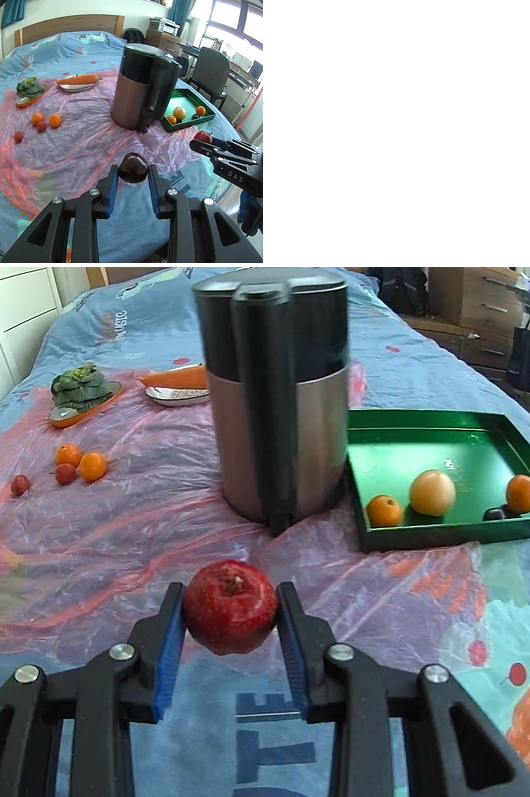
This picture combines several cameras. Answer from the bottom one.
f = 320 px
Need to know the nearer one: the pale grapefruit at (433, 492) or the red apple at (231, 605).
It's the red apple.
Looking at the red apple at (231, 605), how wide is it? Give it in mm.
I'd say 32 mm.
